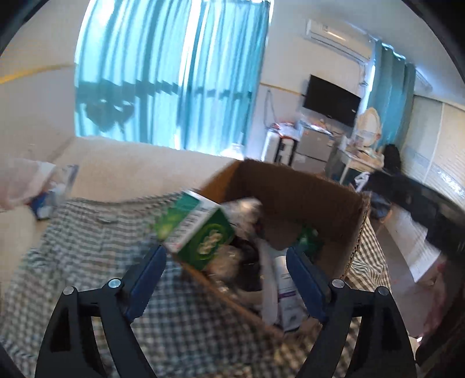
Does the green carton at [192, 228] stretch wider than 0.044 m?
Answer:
Yes
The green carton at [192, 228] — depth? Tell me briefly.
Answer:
It's 0.233 m away.
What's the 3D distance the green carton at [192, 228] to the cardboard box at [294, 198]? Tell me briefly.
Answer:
Around 0.211 m, point to point.
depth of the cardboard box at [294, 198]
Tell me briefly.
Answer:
Close to 0.336 m.
